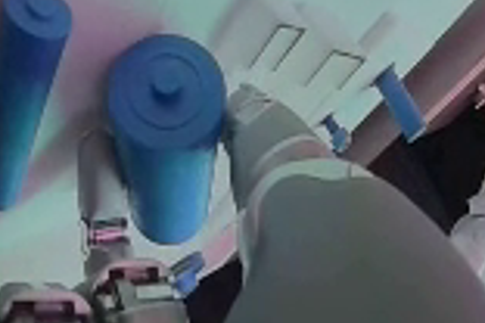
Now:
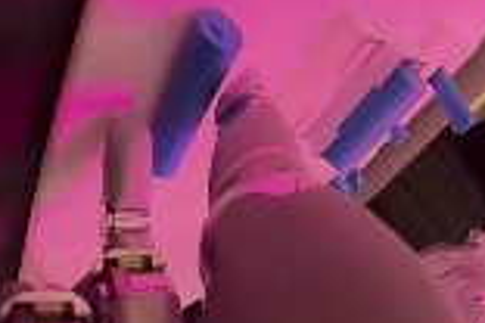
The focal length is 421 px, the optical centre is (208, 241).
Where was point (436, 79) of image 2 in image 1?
[384, 82]
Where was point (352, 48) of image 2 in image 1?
[264, 35]
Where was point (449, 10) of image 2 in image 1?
[396, 2]
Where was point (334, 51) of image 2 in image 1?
[242, 41]
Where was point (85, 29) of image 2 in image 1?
out of view
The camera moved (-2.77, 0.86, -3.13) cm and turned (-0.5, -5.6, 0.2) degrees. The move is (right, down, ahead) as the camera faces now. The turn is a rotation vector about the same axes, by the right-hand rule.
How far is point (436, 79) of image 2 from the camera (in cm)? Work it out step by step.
Same point in image 1: (384, 82)
Lens distortion: too large to triangulate
Estimated depth: about 26.7 cm
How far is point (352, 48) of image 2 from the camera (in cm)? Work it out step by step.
Same point in image 1: (264, 35)
Lens distortion: too large to triangulate
Estimated depth: about 15.7 cm
